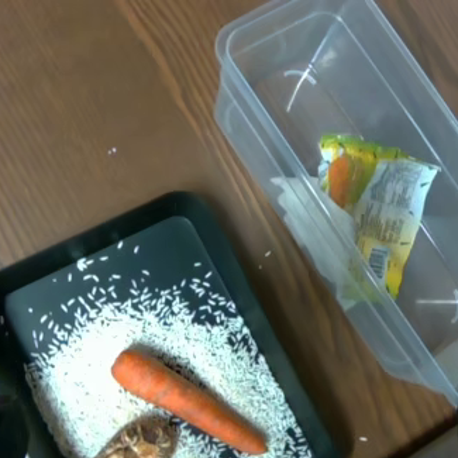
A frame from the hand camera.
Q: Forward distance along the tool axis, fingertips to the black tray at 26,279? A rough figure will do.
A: approx. 23 cm
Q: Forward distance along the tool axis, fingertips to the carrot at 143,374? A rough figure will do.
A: approx. 19 cm
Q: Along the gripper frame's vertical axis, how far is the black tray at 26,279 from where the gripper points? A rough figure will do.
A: down 10 cm
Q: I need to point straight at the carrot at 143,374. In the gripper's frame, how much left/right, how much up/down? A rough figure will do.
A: left 7 cm, down 15 cm
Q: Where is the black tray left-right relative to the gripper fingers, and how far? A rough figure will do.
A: left 16 cm
